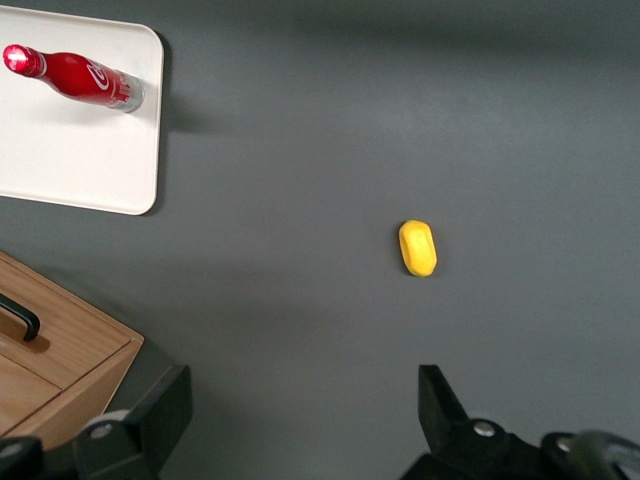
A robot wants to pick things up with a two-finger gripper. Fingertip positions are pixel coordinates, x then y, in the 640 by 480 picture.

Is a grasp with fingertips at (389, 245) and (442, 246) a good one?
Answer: Yes

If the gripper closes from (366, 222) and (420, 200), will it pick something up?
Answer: No

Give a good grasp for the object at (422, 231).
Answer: [[394, 251], [438, 240]]

